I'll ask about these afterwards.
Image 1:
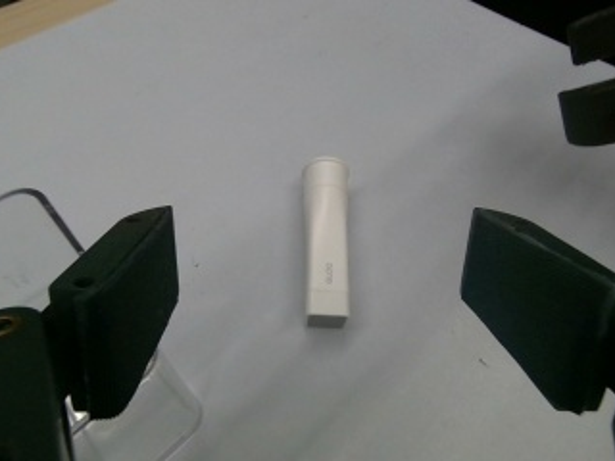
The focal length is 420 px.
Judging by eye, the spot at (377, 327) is 8.1 in from the camera.
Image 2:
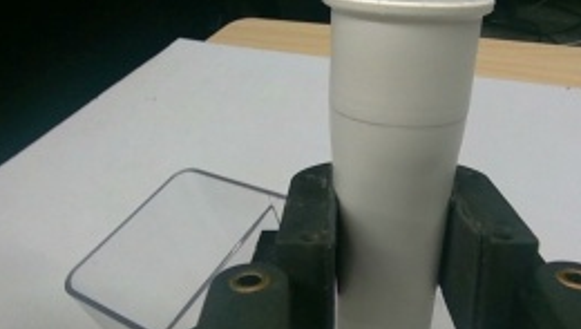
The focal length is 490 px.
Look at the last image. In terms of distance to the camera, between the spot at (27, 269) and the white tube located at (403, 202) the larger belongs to the spot at (27, 269).
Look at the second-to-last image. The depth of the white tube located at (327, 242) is 8.1 in.
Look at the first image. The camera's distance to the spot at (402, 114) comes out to 11.5 in.
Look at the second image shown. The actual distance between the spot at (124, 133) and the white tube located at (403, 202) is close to 15.0 in.
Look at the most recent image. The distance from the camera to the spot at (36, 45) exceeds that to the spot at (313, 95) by 21.6 in.
